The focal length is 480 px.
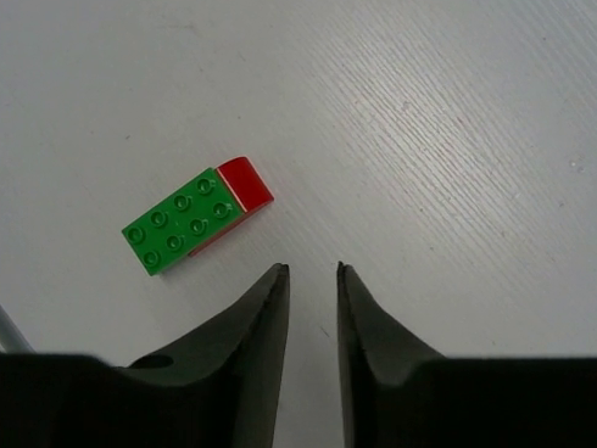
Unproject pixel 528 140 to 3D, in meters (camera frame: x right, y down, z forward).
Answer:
(0.134, -0.049, 0.269)

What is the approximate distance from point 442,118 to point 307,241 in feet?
0.356

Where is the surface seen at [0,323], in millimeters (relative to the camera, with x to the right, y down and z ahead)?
(-192, 64, 319)

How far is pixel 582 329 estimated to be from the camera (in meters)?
0.265

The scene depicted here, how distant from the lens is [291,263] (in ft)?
0.953

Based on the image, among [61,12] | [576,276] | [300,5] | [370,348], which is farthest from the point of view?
[61,12]

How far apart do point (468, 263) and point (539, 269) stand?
0.041 meters

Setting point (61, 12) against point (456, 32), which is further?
point (61, 12)

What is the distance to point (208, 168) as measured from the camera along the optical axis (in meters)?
0.269

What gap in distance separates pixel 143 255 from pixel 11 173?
0.119 meters

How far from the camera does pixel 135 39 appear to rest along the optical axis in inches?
11.97

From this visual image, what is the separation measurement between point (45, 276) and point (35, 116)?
0.103 m

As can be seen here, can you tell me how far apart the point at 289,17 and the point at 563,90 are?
0.552ft

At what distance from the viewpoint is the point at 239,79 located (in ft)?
0.965

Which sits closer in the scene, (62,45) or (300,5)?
(300,5)

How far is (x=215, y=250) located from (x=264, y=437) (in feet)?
0.666

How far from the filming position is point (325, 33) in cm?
28.6

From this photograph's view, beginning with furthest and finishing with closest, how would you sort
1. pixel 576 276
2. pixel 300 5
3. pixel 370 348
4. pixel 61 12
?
pixel 61 12
pixel 300 5
pixel 576 276
pixel 370 348

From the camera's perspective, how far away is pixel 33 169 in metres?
0.315

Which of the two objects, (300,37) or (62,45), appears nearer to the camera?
(300,37)

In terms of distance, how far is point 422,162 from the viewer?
27.8 centimetres

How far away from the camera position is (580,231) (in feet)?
0.869

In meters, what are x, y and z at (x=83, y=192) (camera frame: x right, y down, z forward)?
(-0.135, -0.020, 0.310)
